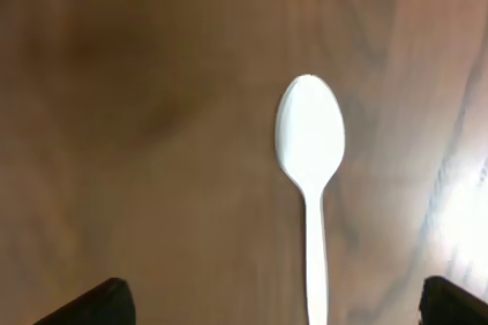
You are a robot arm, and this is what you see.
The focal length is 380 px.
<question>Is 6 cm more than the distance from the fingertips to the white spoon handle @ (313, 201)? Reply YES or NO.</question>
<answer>NO</answer>
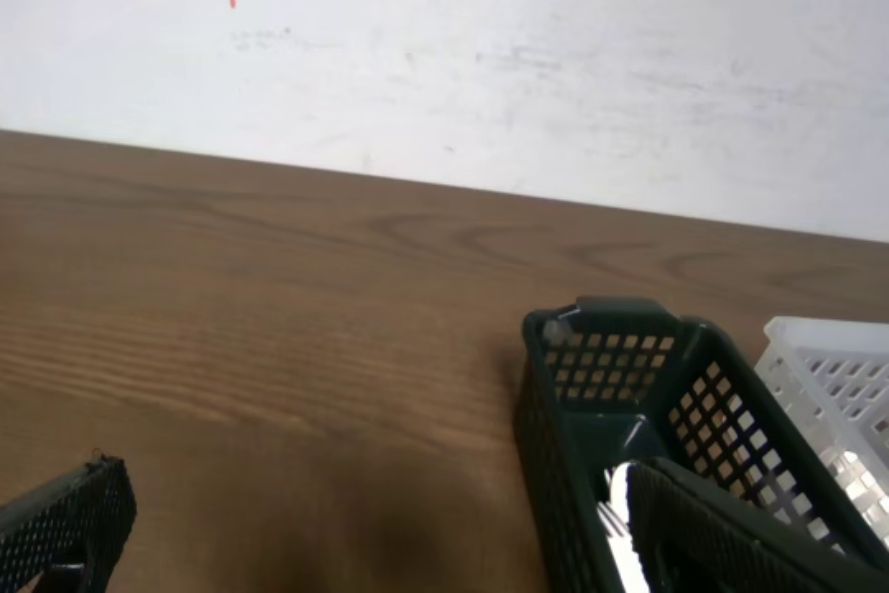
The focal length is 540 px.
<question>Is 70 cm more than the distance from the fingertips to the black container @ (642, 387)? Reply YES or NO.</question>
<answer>YES</answer>
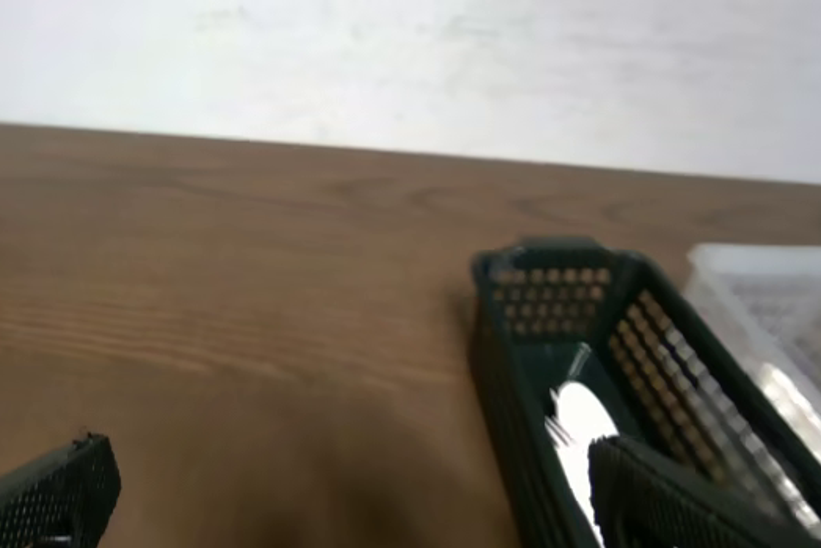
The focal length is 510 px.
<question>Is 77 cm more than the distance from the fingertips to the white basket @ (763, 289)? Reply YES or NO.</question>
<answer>YES</answer>
